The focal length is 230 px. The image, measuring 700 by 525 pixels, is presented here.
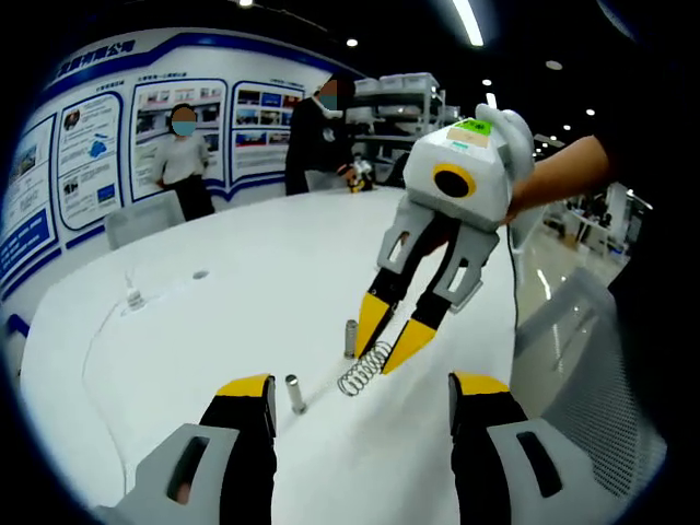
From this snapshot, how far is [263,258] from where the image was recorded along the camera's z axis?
20.74 inches

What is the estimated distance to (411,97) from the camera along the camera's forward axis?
201.7 cm

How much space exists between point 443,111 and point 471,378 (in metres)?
3.05

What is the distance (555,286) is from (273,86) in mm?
3784

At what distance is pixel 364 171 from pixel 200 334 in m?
1.46

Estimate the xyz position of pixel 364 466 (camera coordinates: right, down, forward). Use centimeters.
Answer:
(0.7, 18.5, 15.7)

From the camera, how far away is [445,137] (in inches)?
4.38

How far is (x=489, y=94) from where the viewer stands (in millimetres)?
2877

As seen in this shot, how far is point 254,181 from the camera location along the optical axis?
86.75 inches

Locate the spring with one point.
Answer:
(363, 371)

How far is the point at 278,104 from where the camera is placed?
6.566 feet

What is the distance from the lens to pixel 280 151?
2316 mm

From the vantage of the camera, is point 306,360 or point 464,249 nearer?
point 464,249

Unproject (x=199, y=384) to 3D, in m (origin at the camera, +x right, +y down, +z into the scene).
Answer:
(-0.195, 0.144, 0.211)

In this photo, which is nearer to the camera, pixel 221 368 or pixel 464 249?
pixel 464 249

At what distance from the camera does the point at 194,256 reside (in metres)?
0.52

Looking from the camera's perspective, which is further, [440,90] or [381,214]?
[440,90]

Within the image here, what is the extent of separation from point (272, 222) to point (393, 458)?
2.614 ft
